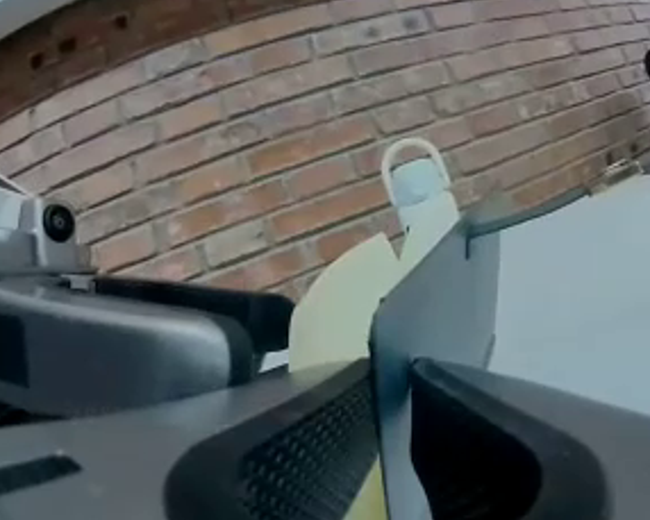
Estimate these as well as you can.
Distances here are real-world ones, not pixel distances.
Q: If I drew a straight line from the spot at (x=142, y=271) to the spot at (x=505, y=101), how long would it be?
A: 76.3 centimeters
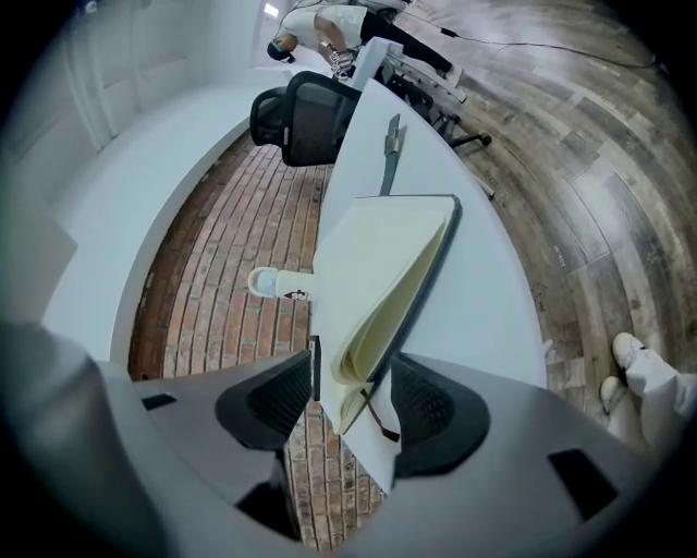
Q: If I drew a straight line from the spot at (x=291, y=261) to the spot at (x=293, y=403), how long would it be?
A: 63.5 centimeters
